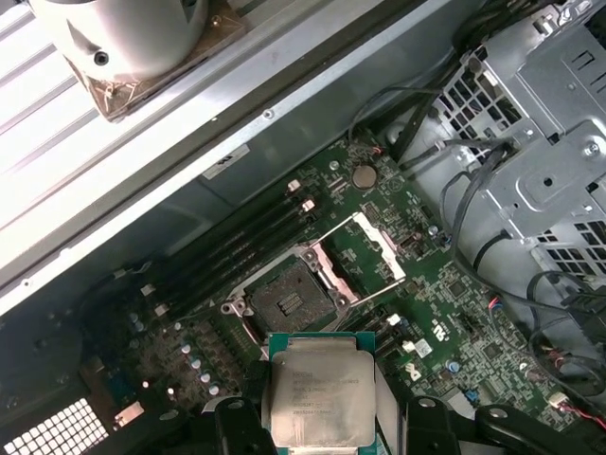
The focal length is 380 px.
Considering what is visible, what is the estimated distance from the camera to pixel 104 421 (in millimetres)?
281

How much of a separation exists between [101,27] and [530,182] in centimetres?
33.3

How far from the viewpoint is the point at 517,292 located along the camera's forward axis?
32.7 cm

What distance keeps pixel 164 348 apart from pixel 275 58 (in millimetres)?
282

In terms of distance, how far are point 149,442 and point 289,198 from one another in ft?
0.798

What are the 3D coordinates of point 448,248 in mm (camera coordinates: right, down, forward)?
(125, 15, 319)

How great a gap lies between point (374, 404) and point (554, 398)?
0.244m

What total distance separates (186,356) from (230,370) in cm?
4.0

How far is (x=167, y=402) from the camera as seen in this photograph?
12.21 inches

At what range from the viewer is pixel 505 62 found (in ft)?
0.809

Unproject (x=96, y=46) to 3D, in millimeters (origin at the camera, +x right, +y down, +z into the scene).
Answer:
(-173, -157, 315)

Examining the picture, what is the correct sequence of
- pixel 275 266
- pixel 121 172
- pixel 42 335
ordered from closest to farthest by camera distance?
pixel 42 335
pixel 275 266
pixel 121 172

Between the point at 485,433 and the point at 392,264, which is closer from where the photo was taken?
the point at 485,433

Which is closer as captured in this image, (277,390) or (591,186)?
(277,390)

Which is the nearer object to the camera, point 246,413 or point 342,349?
point 246,413

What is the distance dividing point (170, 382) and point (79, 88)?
0.959 ft

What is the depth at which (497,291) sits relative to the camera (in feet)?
1.002

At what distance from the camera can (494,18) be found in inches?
9.59

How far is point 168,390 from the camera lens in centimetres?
31.2

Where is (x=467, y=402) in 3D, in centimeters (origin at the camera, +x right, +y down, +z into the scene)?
(13.5, 13.8, 30.1)

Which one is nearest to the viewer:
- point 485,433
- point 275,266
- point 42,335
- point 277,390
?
point 485,433

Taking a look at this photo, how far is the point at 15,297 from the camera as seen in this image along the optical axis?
0.174 m

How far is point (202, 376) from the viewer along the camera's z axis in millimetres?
307
